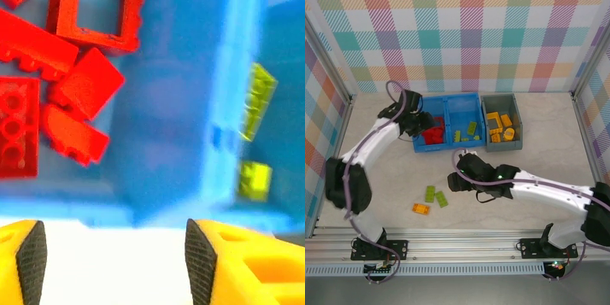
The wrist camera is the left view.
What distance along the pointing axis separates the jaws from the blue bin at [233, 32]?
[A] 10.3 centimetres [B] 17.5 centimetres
[A] 10.3 centimetres
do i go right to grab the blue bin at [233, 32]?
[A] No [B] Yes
[B] Yes
